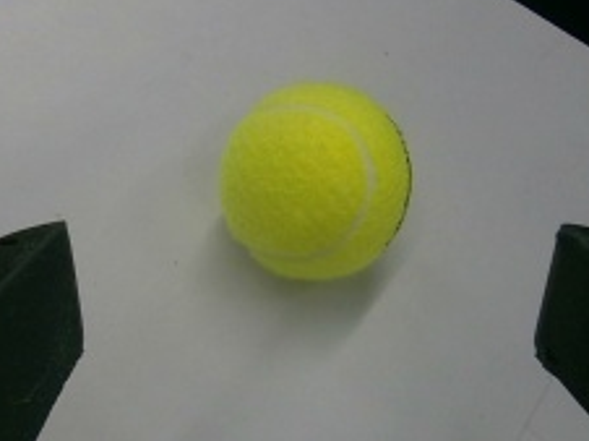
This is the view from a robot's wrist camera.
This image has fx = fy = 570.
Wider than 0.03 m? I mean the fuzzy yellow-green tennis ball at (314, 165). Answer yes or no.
yes
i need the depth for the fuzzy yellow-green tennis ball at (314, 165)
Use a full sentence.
Measured from the camera, the fuzzy yellow-green tennis ball at (314, 165) is 0.168 m away.
